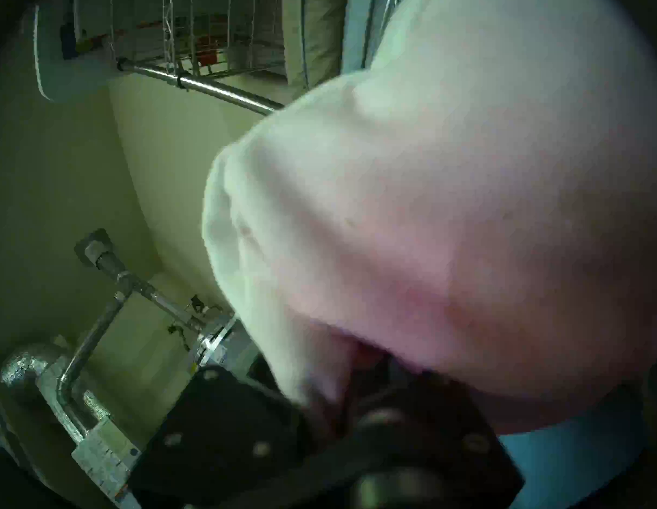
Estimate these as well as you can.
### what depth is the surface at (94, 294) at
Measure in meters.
1.990 meters.

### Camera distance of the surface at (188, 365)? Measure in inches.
69.8 inches.

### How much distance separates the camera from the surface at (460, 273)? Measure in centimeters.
7.8 centimeters.

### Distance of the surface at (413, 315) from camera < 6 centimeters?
No.

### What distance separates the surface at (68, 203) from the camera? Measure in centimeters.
147.4 centimeters.

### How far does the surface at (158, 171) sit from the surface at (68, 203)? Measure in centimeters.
69.8 centimeters.

